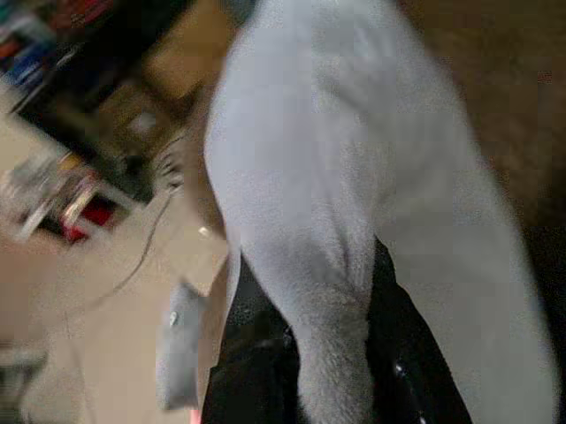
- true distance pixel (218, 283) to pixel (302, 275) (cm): 71
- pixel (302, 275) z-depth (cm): 6
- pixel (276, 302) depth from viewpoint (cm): 6
